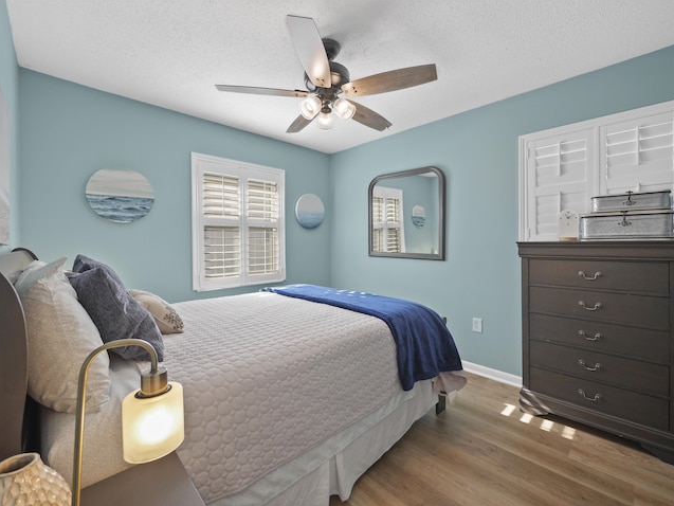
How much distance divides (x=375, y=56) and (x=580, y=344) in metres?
2.38

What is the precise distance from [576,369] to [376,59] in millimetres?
2513

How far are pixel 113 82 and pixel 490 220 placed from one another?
3405mm

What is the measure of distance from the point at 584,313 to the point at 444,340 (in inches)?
36.6

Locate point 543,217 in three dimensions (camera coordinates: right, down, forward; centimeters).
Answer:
(173, -30, 262)

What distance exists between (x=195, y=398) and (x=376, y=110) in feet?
9.23

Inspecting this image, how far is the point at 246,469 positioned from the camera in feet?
3.73

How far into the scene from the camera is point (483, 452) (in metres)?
1.87

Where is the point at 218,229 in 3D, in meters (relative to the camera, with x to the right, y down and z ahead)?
(-1.28, -0.26, 3.36)

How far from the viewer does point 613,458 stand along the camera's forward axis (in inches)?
71.3

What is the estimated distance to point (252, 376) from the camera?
1214 mm

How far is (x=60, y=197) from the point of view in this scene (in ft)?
8.03

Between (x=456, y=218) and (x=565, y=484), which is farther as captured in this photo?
(x=456, y=218)

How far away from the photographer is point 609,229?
205cm

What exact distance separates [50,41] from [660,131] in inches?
160

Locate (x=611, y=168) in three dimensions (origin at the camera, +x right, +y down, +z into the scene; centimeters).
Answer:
(203, -62, 231)

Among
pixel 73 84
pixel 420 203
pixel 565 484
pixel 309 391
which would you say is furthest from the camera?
pixel 420 203

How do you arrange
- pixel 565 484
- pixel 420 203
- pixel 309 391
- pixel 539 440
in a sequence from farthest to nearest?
1. pixel 420 203
2. pixel 539 440
3. pixel 565 484
4. pixel 309 391

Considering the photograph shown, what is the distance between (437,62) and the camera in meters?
2.23

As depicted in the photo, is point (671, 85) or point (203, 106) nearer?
point (671, 85)

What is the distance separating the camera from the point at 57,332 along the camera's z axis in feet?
2.80

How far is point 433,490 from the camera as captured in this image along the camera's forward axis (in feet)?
5.20

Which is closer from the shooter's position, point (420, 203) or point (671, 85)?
point (671, 85)
